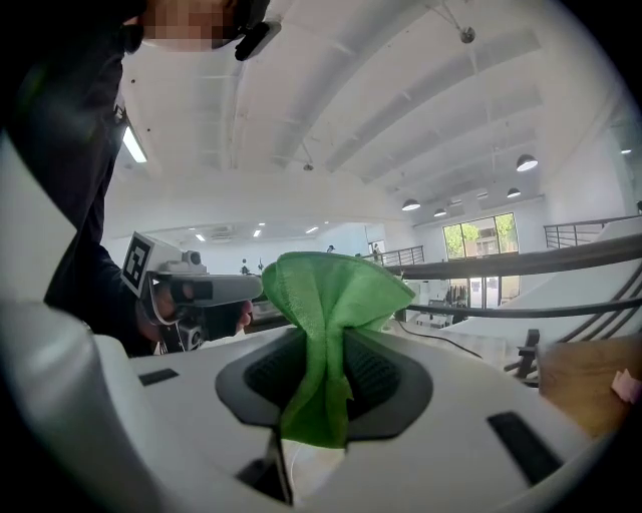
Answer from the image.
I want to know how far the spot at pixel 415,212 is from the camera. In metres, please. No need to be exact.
The spot at pixel 415,212 sits about 5.75m away.

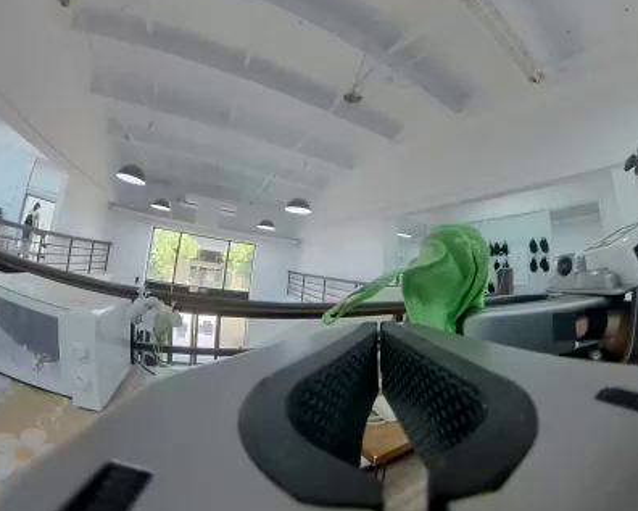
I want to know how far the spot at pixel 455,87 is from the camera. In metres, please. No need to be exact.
The spot at pixel 455,87 sits about 2.35m away.

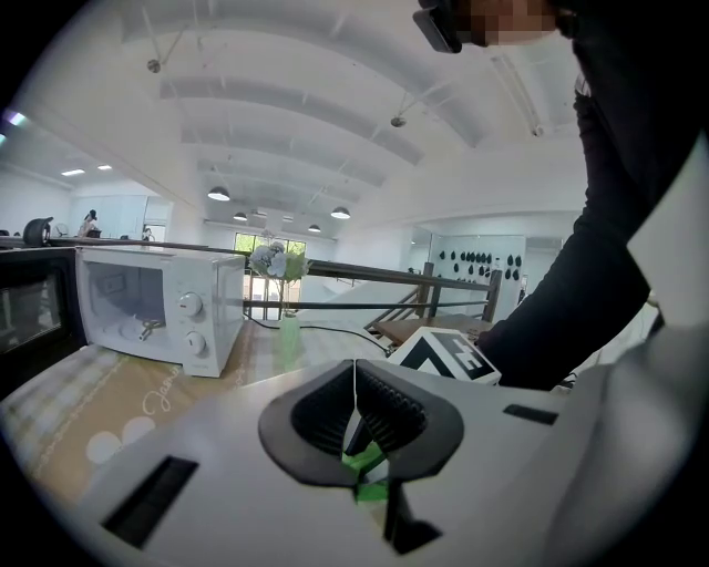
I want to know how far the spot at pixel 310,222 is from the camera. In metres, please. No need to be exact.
The spot at pixel 310,222 sits about 6.13m away.

